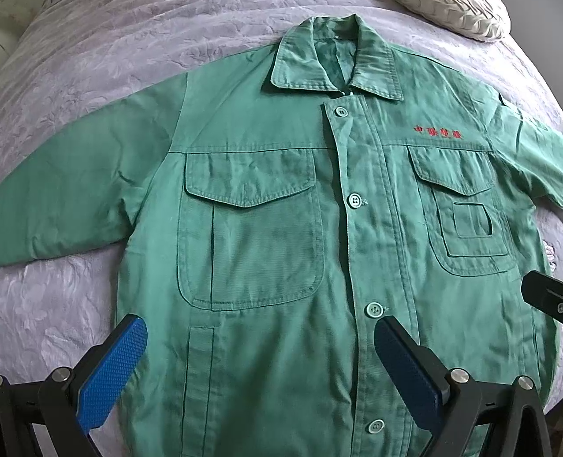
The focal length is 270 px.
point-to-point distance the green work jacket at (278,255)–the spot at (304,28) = 34.4 centimetres.
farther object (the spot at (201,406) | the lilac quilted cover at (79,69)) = The lilac quilted cover at (79,69).
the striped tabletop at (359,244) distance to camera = No striped tabletop visible.
